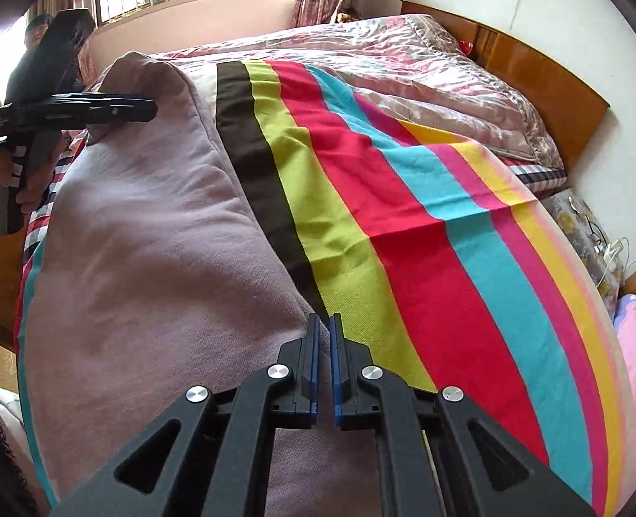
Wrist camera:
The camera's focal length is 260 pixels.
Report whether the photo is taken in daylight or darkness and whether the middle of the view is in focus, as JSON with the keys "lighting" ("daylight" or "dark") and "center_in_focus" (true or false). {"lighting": "daylight", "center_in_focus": true}
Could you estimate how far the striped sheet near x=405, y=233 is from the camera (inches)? Seen from the camera, the striped sheet near x=405, y=233 lies at a depth of 6.8 in.
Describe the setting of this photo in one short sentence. It is a bedroom with a bed covered in colourful bedding.
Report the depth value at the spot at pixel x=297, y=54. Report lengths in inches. Looking through the camera, the spot at pixel x=297, y=54 is about 33.8 in away.
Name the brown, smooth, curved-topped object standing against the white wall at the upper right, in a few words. a wooden headboard
